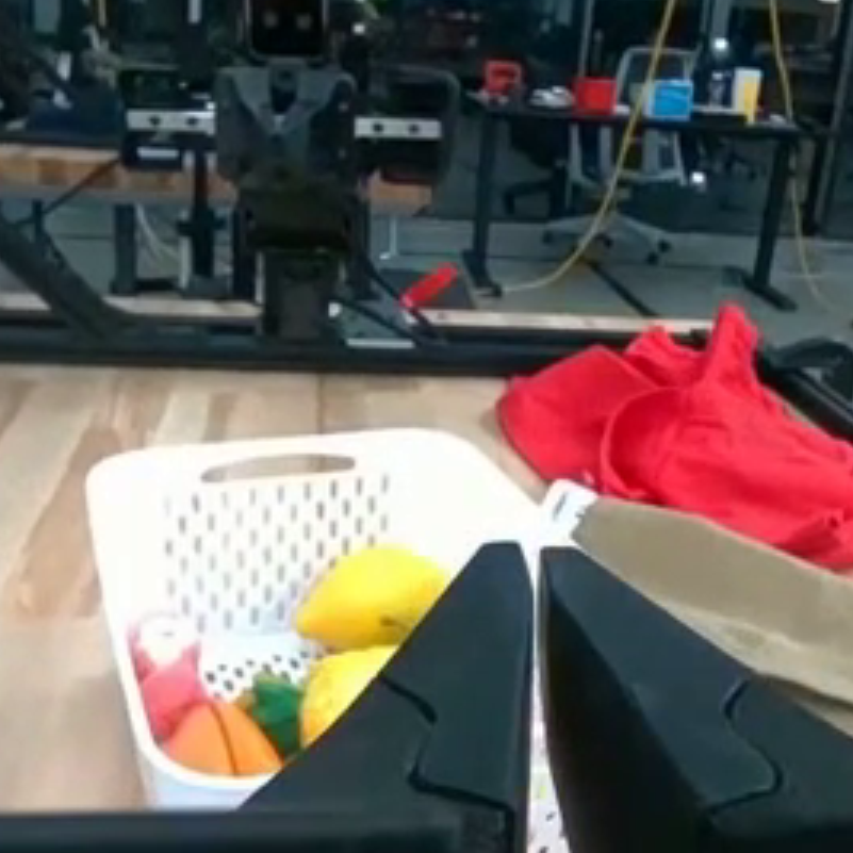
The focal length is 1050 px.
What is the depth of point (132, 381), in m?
0.707
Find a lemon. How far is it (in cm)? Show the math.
Location: (375, 592)
Edges: (332, 646), (411, 550)
Span in pixels = √((411 - 332)² + (646 - 550)²) = 124 px
Physical span ≈ 4.8 cm
Distance = focal length · physical span / span in pixels = 1050 · 4.8 / 124 = 40.6 cm
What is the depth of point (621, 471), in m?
0.584
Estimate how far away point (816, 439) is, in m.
0.651
